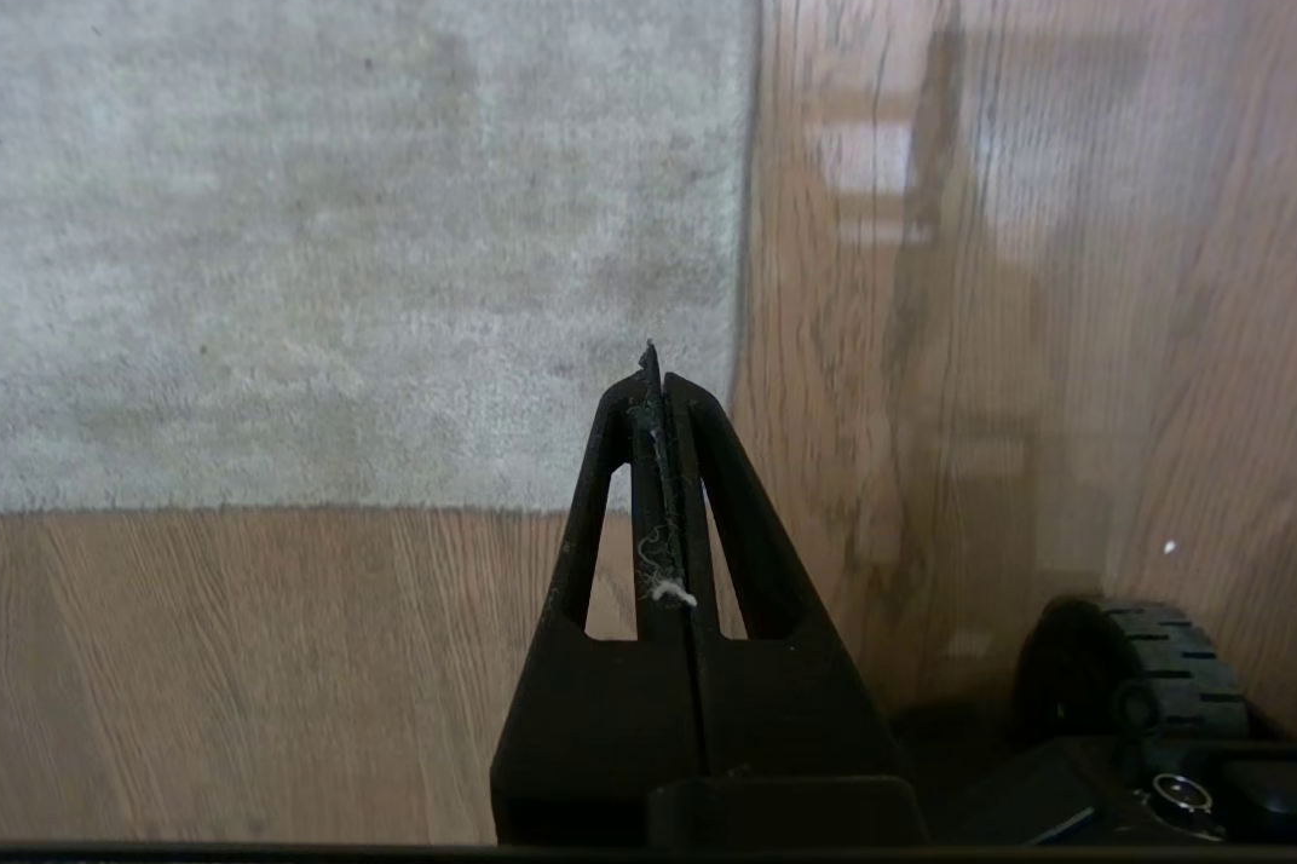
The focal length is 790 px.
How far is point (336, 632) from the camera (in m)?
0.57
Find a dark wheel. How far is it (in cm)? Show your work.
Pixel: (1124, 674)
Edges: (1017, 670), (1228, 667)
Size in pixels = √((1228 - 1017)² + (670 - 667)²) = 211 px
Actual size ≈ 13.0 cm
Distance from the camera = focal length · actual size / size in pixels = 790 · 13.0 / 211 = 48.7 cm
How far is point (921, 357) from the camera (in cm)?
49.7
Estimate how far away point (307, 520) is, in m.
0.54
